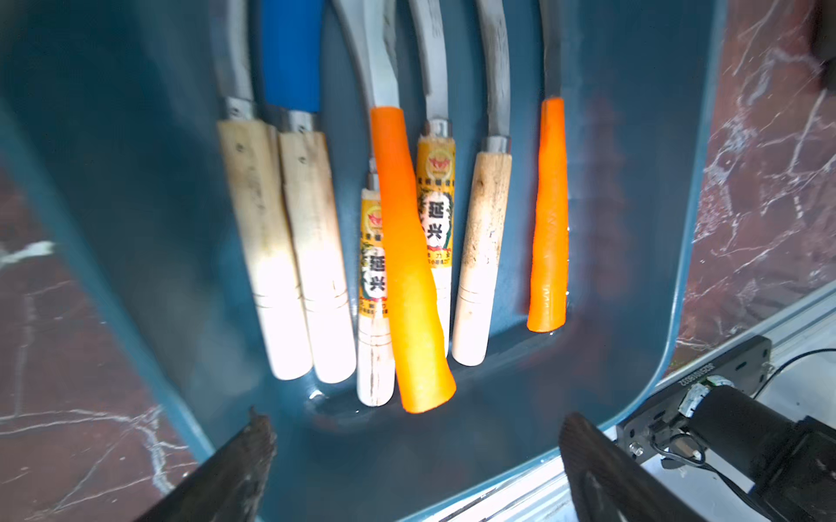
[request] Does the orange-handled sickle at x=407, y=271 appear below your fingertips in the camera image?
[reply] No.
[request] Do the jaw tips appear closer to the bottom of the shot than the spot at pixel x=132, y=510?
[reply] No.
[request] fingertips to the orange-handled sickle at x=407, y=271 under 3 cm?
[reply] No.
